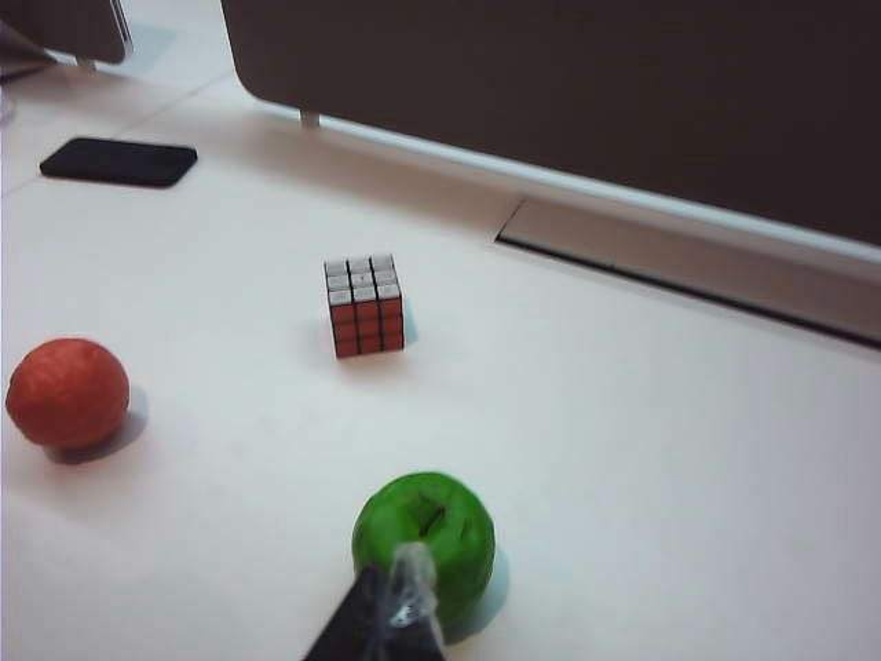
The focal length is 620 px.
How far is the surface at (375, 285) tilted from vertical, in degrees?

89 deg

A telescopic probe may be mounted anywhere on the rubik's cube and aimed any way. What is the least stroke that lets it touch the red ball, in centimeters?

14.8 centimeters

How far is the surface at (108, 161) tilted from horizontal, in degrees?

1 deg

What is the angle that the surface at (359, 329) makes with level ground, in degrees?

90 deg

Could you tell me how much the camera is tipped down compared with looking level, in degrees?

44 deg

